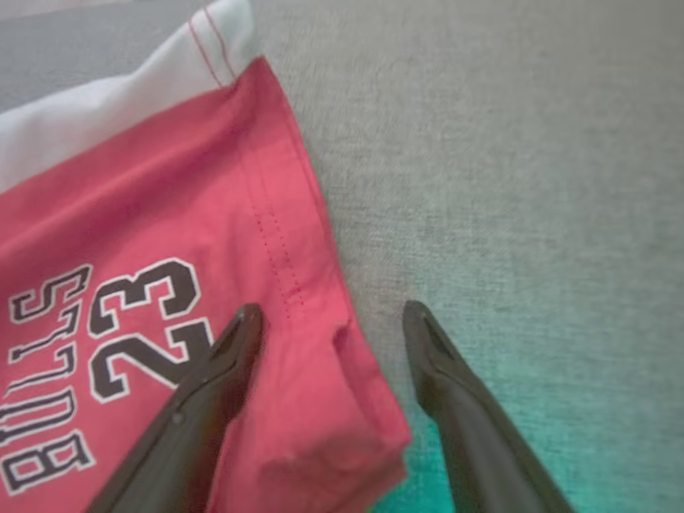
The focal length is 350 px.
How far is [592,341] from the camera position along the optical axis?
8.9 cm

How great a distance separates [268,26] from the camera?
0.536ft

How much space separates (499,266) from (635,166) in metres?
0.057

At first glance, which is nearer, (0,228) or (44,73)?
(0,228)

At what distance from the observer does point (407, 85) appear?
13.5 cm

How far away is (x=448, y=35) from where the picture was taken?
148 millimetres

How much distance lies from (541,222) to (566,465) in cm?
6.4

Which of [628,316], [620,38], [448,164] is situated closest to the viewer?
[628,316]

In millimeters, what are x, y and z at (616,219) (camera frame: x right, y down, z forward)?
(79, -11, 104)

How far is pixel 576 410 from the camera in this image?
3.26 inches

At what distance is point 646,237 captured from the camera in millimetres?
101

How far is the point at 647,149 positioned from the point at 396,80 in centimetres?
8.6

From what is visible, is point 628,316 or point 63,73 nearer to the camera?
point 628,316

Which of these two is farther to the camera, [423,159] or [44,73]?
[44,73]

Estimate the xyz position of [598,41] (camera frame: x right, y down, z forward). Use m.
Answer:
(0.098, -0.082, 0.140)

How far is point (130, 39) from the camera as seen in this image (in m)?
0.173

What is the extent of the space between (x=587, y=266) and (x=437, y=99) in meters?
0.074

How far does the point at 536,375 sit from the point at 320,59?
137 mm

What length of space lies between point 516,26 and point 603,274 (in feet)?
0.360

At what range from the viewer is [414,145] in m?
0.121

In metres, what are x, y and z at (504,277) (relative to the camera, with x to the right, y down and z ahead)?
(0.045, 0.006, 0.098)

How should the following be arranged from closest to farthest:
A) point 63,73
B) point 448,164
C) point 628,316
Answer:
point 628,316 → point 448,164 → point 63,73

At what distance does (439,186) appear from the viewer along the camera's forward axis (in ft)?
0.370
